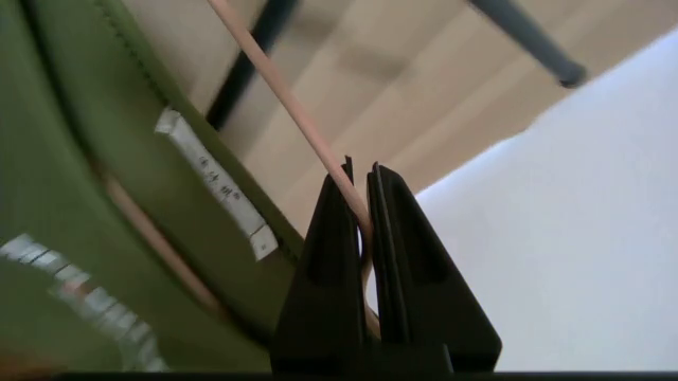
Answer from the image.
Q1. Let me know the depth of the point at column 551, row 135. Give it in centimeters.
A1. 77.2 cm

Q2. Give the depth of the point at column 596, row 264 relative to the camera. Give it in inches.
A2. 28.6 in

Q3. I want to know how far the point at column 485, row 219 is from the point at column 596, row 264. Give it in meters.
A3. 0.251 m

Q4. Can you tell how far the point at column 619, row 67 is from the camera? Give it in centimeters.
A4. 67.7 cm

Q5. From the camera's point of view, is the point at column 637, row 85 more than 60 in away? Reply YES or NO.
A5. NO

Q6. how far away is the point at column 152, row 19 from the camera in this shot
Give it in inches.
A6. 18.8 in

